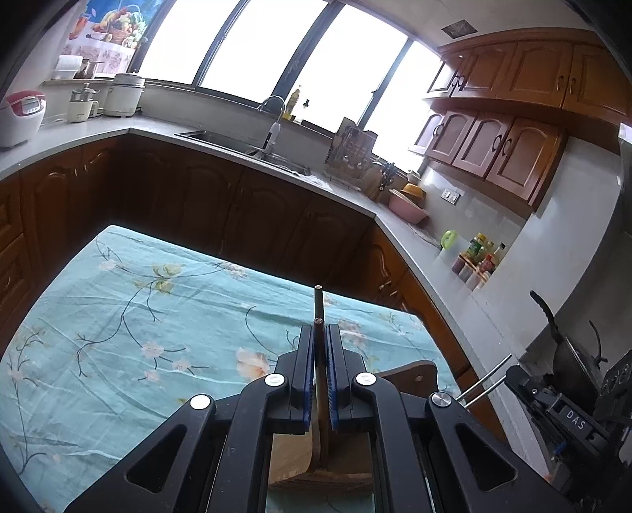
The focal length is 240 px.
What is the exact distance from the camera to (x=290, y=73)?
51.27 inches

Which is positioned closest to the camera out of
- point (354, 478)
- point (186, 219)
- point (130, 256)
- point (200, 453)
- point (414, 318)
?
point (200, 453)

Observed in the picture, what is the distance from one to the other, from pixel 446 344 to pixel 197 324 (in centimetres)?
62.5

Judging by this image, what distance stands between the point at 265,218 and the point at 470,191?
1.273 meters

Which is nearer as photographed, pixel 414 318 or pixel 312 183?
pixel 414 318

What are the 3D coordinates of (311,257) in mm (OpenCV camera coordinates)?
(-46, -73, 1338)

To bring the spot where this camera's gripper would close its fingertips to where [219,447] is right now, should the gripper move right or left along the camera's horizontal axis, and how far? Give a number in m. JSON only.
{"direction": "left", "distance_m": 0.031}

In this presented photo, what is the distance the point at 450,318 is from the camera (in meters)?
0.606

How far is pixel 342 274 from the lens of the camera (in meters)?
1.390

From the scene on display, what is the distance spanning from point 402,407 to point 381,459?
2.1 centimetres

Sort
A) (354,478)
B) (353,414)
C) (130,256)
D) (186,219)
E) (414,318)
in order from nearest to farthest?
(353,414) < (354,478) < (130,256) < (414,318) < (186,219)

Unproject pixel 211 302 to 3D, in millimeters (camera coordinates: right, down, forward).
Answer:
(-160, 48, 337)

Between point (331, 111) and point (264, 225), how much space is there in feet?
3.480

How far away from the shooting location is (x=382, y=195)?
1.569 metres

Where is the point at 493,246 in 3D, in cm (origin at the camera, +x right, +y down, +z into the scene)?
(92.3, -12.7, 105.0)

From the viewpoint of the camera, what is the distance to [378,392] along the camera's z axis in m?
0.071

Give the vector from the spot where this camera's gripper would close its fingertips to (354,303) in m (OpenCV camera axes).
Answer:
(0.075, 0.035, 0.385)

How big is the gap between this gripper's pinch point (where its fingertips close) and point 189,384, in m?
0.196

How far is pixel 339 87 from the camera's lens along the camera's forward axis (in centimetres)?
141.7

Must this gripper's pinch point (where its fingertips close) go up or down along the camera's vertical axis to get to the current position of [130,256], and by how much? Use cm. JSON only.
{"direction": "up", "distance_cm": 5.8}

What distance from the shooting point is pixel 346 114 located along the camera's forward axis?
154.2 cm

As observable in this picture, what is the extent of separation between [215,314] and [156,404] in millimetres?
162

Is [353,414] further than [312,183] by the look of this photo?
No

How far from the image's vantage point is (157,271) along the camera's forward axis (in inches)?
12.75

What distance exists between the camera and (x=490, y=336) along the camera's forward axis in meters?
0.615

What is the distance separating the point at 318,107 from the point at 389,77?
0.623m
